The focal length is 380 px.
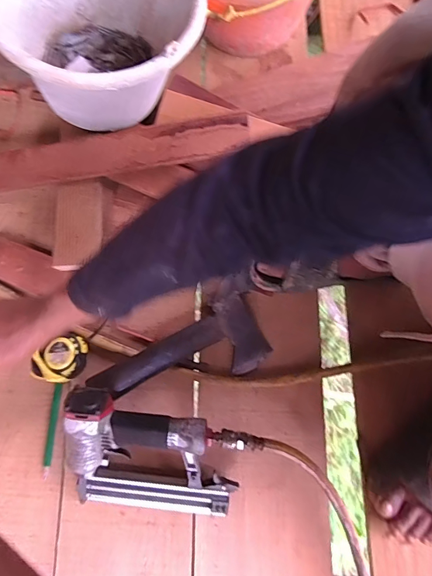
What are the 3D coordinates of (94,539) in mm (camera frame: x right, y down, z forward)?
(-178, 350, 592)

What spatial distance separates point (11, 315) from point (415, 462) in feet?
1.843

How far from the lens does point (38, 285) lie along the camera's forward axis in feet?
1.944

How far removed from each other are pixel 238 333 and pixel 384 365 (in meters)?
0.224

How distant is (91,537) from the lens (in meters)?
0.592

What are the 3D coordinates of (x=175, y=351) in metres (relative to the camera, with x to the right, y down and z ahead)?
(-0.065, 0.089, 0.589)

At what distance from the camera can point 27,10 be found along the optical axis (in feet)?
1.571

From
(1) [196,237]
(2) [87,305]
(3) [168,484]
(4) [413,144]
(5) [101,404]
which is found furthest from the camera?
(3) [168,484]

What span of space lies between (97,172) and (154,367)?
303 millimetres

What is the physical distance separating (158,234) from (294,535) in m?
0.524

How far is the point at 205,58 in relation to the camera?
666 millimetres

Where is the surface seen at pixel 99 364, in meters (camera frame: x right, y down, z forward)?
(-0.189, 0.115, 0.616)

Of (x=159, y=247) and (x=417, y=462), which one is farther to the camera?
(x=417, y=462)

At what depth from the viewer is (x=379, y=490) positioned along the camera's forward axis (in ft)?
1.971

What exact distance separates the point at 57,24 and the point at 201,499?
2.509 feet

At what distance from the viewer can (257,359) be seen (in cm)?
62.3

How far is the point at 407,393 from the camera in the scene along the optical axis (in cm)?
61.7

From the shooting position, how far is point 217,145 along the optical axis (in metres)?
0.541

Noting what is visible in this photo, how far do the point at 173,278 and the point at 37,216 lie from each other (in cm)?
41.7

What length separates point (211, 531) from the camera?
23.72 inches

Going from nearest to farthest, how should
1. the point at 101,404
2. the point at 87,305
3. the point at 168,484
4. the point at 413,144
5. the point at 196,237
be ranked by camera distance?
the point at 413,144 < the point at 196,237 < the point at 87,305 < the point at 101,404 < the point at 168,484

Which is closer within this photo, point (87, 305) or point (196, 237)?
point (196, 237)
